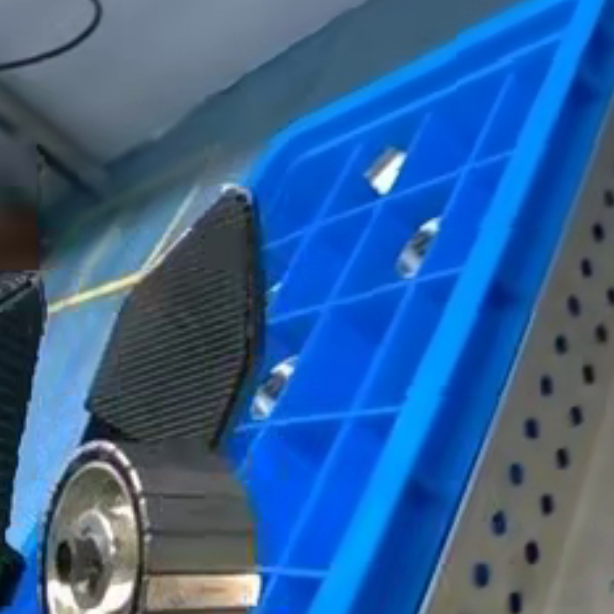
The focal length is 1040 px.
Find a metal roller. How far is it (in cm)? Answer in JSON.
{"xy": [150, 578], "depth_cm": 16.7}
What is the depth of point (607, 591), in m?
0.274
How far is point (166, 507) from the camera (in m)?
0.174
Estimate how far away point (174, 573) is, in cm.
16.9
